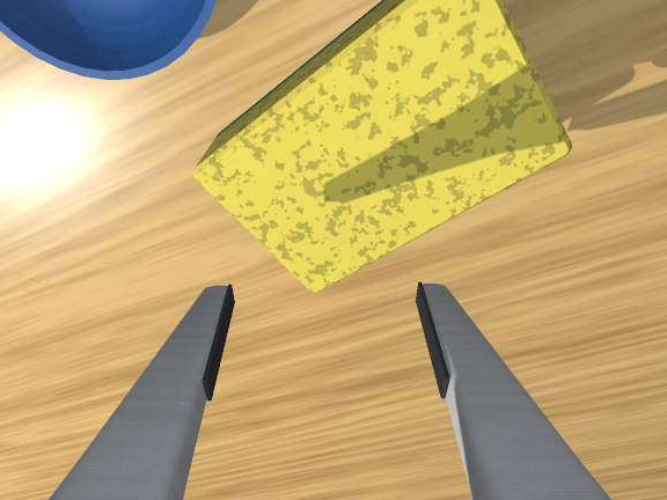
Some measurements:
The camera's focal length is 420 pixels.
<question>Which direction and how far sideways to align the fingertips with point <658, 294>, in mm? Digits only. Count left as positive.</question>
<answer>-172</answer>
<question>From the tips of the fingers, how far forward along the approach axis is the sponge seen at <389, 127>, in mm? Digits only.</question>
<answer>35</answer>
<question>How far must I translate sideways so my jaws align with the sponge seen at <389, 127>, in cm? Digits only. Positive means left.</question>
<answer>-2.1</answer>
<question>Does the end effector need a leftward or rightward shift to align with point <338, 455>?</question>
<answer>right</answer>
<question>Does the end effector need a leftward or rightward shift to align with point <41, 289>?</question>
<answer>left</answer>
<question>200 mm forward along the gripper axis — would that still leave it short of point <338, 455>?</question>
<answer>Nope.</answer>
